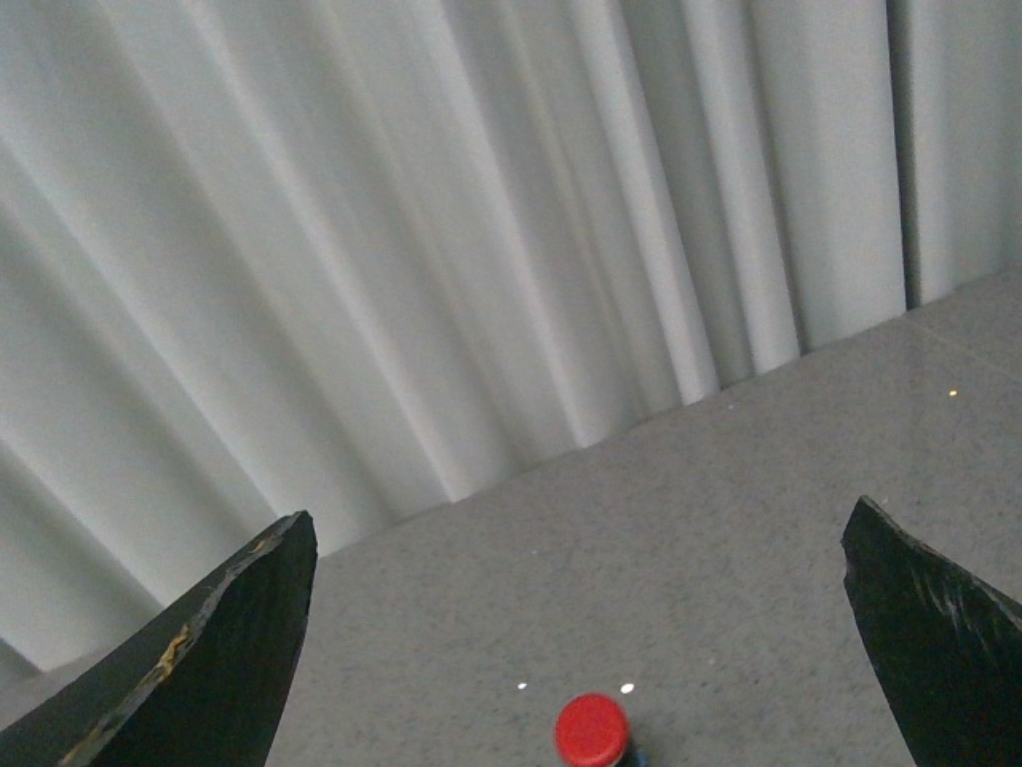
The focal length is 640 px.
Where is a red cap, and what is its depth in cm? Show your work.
Position in the image: (591, 734)
Edges: (556, 730), (626, 730)
Size in the image = 626 - 556 = 70 px
Real size ≈ 3.6 cm
Distance = focal length × real size / size in the image = 640 × 3.6 / 70 = 32.9 cm
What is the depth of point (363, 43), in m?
0.48
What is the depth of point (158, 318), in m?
0.52
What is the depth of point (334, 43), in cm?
47.8
